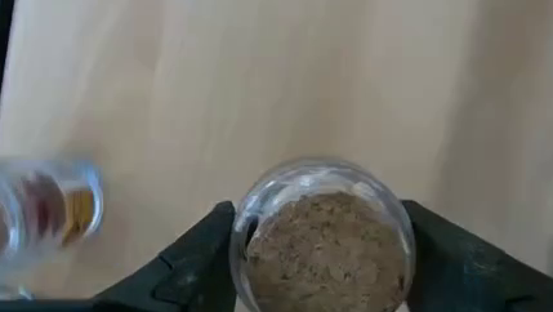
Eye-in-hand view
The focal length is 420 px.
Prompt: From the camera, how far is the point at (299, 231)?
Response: 7.8 centimeters

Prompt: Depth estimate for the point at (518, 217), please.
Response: 20.7 centimeters

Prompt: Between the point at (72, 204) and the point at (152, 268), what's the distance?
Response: 11.7 centimeters

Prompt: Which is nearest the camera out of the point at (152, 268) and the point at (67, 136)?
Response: the point at (152, 268)

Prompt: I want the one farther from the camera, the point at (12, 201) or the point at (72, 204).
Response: the point at (72, 204)

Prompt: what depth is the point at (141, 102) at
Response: 18.5 centimeters

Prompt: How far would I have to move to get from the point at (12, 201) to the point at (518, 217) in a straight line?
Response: 22.0 centimeters

